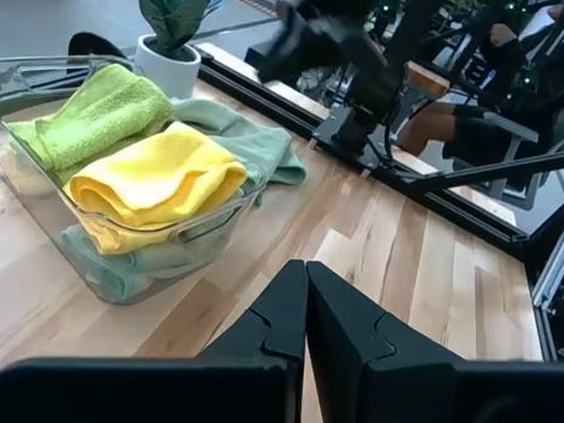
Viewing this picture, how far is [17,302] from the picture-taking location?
319 mm

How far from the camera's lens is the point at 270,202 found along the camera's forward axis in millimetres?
550

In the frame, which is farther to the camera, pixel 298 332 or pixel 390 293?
pixel 390 293

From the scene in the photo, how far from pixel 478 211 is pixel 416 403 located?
77.1 centimetres

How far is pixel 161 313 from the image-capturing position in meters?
0.36

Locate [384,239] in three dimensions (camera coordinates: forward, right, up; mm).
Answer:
(587, 150, -42)

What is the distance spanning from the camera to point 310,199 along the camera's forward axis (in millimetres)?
594

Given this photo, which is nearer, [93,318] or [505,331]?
[93,318]

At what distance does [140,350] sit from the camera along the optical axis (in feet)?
1.08

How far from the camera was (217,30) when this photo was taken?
3577 mm

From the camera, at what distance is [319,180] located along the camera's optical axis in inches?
25.37

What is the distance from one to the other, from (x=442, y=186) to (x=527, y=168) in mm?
130

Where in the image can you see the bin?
(41, 198)

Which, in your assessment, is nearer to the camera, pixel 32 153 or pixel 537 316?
pixel 32 153

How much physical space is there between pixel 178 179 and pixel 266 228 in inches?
7.06

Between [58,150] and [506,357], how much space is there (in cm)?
56.0

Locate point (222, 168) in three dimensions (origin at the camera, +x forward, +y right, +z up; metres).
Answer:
(0.369, -0.055, 0.040)

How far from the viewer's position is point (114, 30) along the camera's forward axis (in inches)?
114.01
